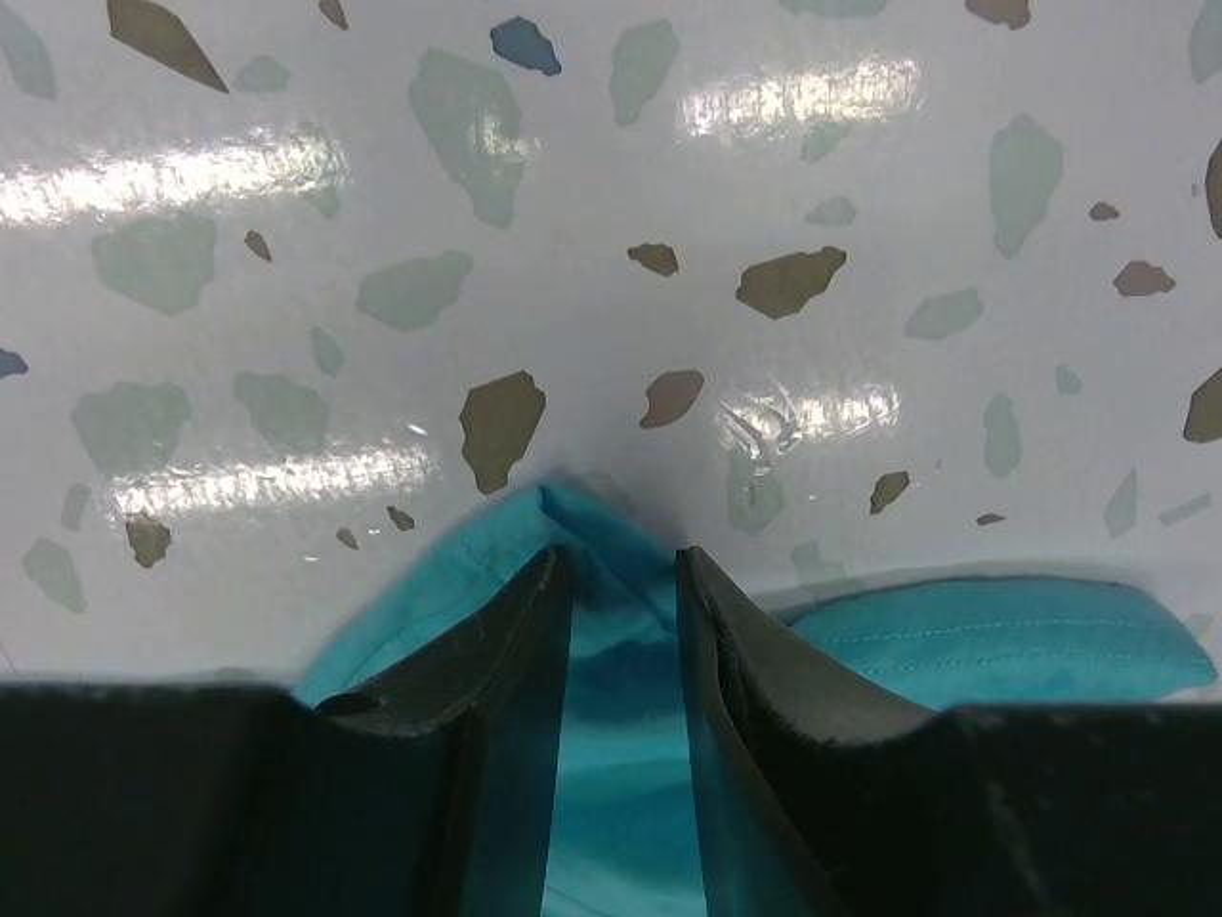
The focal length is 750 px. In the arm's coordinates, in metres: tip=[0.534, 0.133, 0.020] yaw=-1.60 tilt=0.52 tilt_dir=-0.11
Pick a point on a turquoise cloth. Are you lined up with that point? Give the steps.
Turquoise cloth: at (625, 858)
Going straight down, the gripper lands at: (619, 560)
Error right in the image: about 0.001 m
Error up in the image: about -0.066 m
Image right, in the arm's axes = (cos(yaw), sin(yaw)) = (cos(-1.60), sin(-1.60)) = (-0.029, -1.000)
Image up, in the arm's axes = (-sin(yaw), cos(yaw)) = (1.000, -0.029)
Move = error right * image right + error up * image up = 0.001 * (-0.029, -1.000) + (-0.066) * (1.000, -0.029) = (-0.066, 0.001) m
Goal = tip + move = (0.534, 0.133) + (-0.066, 0.001) = (0.468, 0.134) m
Distance to move = sqrt((-0.066)^2 + 0.001^2) = 0.066 m
Lined up (within 0.02 m)? 0.066 >= 0.02, so no
